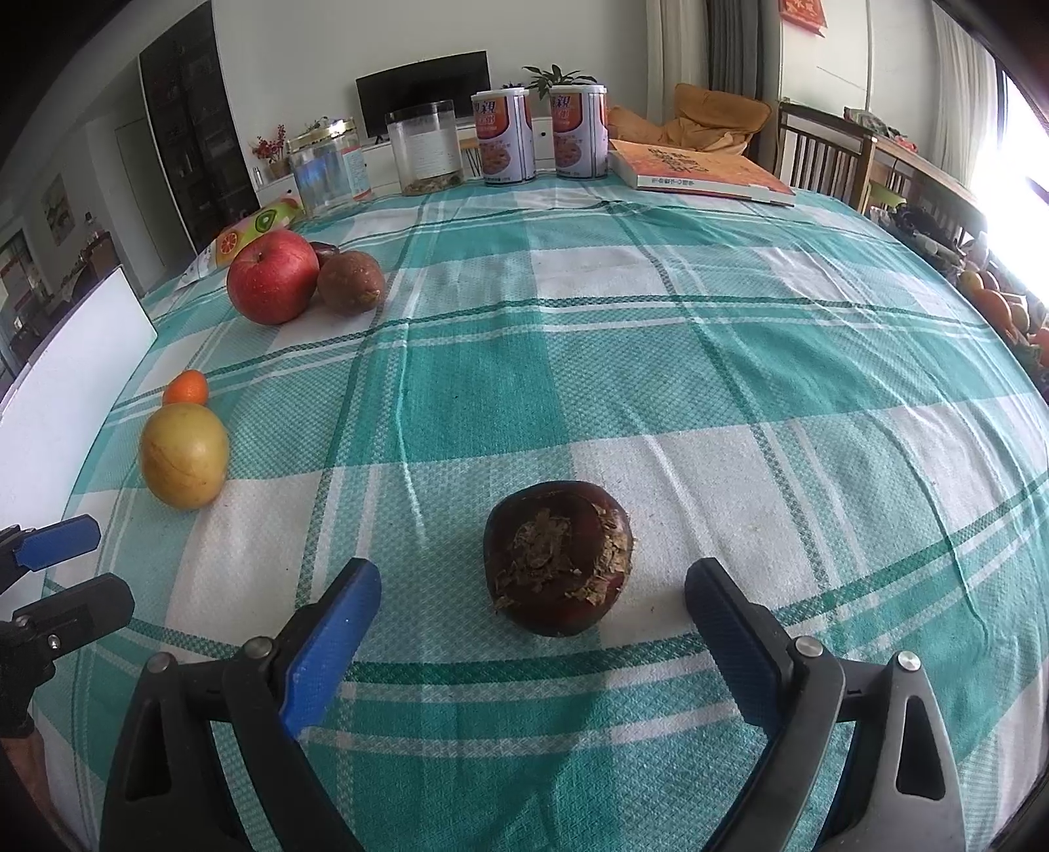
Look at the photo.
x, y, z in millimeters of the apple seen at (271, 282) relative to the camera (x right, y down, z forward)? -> (-163, -105, 199)
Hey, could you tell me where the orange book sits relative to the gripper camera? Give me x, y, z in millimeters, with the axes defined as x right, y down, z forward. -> (123, -303, 342)
